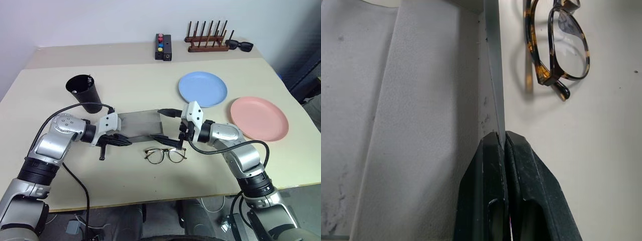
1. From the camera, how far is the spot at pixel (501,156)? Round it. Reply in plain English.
0.07 m, roughly.
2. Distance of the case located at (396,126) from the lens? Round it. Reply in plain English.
About 0.10 m from the camera.
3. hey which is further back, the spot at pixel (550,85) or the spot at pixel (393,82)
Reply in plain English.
The spot at pixel (550,85) is further.
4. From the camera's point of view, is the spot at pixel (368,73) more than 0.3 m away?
no
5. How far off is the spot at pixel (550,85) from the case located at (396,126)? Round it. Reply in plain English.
Somewhere around 0.10 m.
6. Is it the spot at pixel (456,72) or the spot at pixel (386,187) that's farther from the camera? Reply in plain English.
It's the spot at pixel (456,72).
